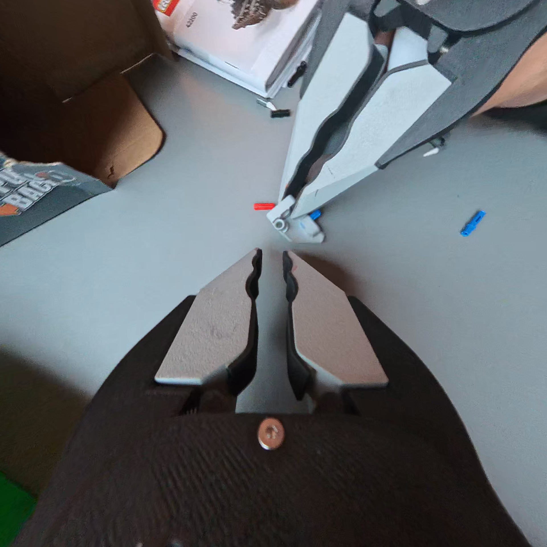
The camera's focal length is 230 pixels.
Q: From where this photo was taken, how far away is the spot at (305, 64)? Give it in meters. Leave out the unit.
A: 0.197
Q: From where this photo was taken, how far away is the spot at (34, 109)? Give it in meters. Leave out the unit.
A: 0.179
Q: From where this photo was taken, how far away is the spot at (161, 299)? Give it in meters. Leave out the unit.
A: 0.159
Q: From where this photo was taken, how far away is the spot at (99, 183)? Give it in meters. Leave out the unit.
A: 0.158
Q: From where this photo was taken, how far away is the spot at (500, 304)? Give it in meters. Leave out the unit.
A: 0.166
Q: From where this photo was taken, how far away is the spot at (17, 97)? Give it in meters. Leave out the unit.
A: 0.168
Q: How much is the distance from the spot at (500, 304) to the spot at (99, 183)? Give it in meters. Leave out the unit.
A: 0.297
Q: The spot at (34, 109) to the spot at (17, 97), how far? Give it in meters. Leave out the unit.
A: 0.011
